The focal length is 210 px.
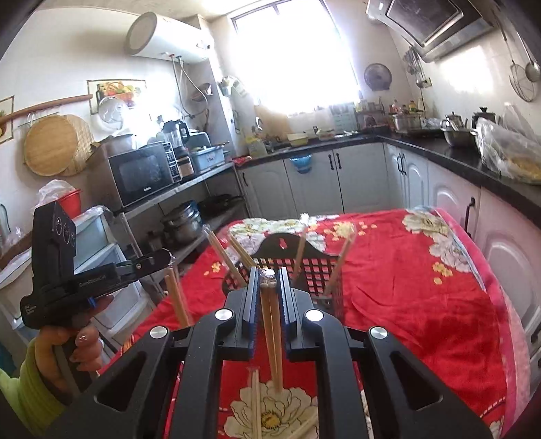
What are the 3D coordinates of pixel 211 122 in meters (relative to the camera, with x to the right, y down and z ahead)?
(-0.596, -0.998, 1.935)

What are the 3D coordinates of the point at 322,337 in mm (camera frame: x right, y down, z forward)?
(18, 41, 63)

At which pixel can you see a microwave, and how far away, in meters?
(143, 173), 0.947 meters

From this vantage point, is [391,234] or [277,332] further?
[391,234]

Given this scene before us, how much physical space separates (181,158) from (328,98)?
5.226 ft

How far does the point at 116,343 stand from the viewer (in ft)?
2.118

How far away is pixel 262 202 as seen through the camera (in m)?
1.899

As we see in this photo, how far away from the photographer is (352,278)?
38.9 centimetres

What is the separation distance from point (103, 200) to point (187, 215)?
21.05 inches

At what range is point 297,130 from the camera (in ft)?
6.742

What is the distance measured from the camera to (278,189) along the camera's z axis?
1803 mm

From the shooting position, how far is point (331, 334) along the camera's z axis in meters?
0.063

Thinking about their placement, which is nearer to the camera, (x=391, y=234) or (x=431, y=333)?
(x=431, y=333)

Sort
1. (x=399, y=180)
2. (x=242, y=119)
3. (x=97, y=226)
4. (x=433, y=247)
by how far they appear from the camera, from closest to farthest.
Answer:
(x=433, y=247) < (x=97, y=226) < (x=399, y=180) < (x=242, y=119)

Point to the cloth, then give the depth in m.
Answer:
(424,288), 0.290 m

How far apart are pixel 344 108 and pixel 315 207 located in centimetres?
107.4

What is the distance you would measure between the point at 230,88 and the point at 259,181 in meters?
1.129

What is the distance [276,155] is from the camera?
168.5 centimetres

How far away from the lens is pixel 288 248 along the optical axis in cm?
32.2
